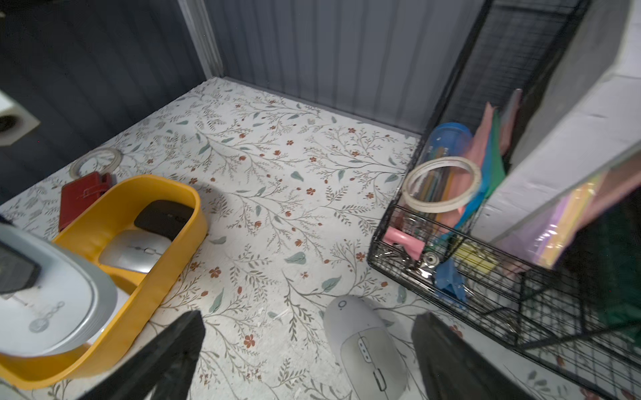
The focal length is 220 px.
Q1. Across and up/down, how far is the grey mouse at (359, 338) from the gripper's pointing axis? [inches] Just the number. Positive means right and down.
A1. 2.0, 5.8

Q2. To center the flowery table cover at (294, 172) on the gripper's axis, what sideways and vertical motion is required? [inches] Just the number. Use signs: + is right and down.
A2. -1.4, 2.8

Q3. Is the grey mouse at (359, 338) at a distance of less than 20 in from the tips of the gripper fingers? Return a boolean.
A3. True

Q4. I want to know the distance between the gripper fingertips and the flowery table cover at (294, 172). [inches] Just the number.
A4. 14.4

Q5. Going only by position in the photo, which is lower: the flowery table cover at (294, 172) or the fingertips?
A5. The fingertips

